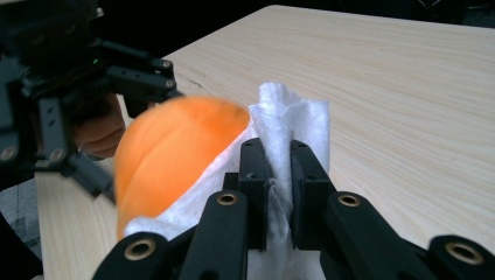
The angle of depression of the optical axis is 41°.
